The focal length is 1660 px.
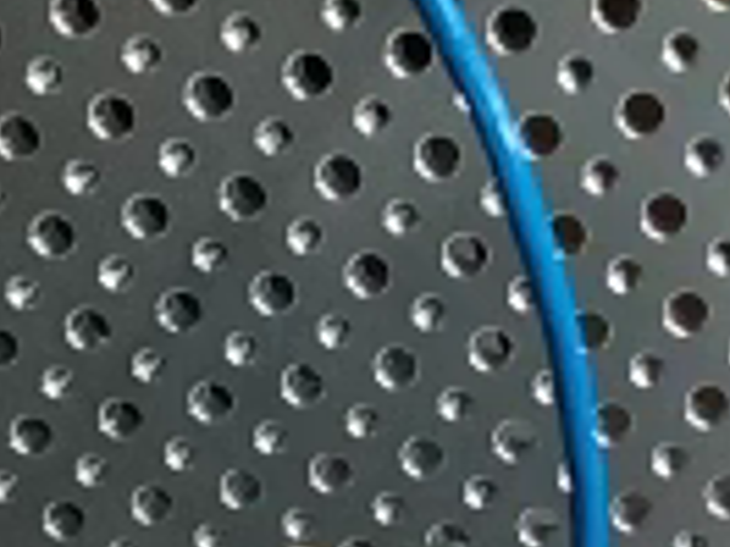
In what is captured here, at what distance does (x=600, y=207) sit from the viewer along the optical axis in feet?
1.04

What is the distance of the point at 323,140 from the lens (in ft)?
1.07

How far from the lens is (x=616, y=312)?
0.32 meters

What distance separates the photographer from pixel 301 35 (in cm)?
32.1

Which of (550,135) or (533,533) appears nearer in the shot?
(550,135)

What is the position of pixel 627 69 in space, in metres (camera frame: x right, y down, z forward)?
(0.048, -0.038, 0.307)

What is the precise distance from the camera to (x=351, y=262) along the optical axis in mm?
333

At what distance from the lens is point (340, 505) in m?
0.35

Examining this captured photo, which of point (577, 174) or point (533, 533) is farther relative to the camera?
point (533, 533)

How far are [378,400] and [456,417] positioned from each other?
1.6 centimetres

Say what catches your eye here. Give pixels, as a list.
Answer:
- thin blue cable [517,174]

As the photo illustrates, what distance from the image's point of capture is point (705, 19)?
30.1 centimetres

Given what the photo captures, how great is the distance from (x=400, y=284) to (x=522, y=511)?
0.05 m

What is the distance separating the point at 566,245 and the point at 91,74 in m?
0.10

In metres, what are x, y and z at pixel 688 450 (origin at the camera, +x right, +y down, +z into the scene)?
(0.064, 0.035, 0.327)

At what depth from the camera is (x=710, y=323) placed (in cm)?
31.8

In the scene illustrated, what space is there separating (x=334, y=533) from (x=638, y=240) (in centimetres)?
9.2
